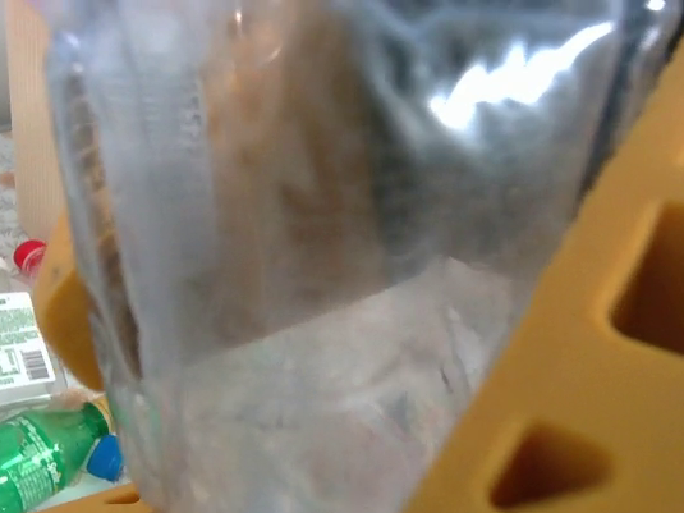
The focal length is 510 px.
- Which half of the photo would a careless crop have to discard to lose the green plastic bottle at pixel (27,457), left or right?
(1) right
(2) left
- 2
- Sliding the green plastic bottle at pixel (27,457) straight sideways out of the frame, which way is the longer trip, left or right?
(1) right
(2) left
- 1
